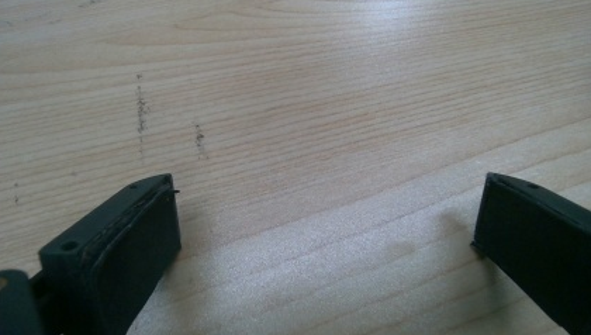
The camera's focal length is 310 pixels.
Prompt: How far is the spot at x=252, y=87 from where the picture was taken (inches)? Digits only.
Response: 4.9

Prompt: Compute the norm of the vector from the spot at x=355, y=308 to the spot at x=34, y=107. (in inches) Digits only.
Response: 5.6

Prompt: I'd like to know which is nearer the camera: the spot at x=284, y=320 or the spot at x=560, y=51.
Response: spot at x=284, y=320

Prompt: I want to know how far the spot at x=355, y=308 is from the camera. (in inches) Digits only.
Response: 3.4

Prompt: How far is the spot at x=252, y=87 away from the spot at x=284, y=320 (inches)? Digits only.
Response: 3.4

Prompt: In this picture, how far from the camera is the spot at x=18, y=52 (inches)? Digits only.
Response: 5.3

